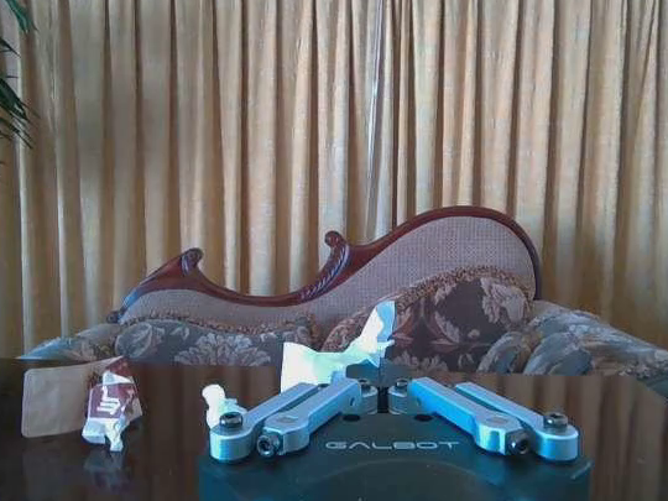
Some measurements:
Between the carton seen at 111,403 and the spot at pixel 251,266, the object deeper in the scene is the spot at pixel 251,266.
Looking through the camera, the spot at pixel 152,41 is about 7.9 feet away.
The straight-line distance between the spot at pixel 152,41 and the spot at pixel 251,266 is 4.0 feet.
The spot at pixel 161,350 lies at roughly 5.4 feet from the camera.
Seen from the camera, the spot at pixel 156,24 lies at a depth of 7.9 feet.
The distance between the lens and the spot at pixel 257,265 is 8.1 feet.
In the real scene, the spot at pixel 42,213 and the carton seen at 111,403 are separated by 7.9 feet, point to point.
